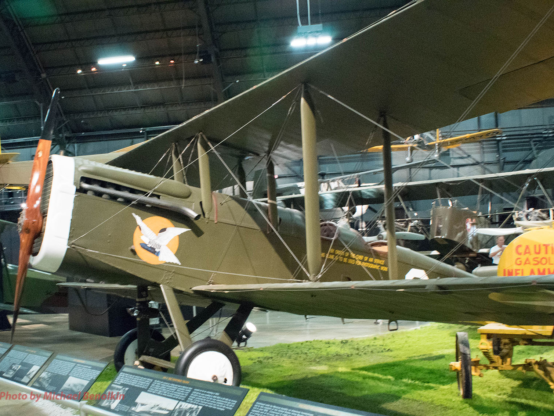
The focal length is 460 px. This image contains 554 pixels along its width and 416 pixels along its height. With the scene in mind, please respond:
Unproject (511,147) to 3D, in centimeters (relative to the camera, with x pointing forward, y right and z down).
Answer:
(1883, 962, -247)

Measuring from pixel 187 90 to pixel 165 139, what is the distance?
44.0 ft

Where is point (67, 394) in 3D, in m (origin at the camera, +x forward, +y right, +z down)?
(2.79, -1.26, 1.13)

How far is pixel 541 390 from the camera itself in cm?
406

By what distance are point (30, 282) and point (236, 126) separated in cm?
746

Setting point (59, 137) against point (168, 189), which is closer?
point (168, 189)

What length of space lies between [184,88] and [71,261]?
14921 mm

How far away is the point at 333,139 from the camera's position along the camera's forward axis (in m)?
5.66

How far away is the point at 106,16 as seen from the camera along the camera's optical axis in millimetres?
15526

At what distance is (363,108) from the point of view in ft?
15.1

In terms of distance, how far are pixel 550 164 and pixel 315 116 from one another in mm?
15383

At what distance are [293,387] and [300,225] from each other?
5.76 feet

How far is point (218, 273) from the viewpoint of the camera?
457cm

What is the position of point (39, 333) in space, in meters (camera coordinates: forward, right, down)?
(9.91, -5.10, 2.68)

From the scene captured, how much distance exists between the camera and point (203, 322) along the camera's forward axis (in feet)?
16.1

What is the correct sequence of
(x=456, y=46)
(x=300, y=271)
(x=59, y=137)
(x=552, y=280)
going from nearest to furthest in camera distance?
(x=552, y=280) < (x=456, y=46) < (x=300, y=271) < (x=59, y=137)

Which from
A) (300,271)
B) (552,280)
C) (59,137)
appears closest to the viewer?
(552,280)

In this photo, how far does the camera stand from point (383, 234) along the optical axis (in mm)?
10207

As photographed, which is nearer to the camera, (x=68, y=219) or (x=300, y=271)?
(x=68, y=219)

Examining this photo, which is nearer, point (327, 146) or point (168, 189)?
point (168, 189)

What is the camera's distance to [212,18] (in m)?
15.6

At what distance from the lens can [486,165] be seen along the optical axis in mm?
19006

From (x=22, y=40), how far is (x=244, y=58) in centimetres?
782
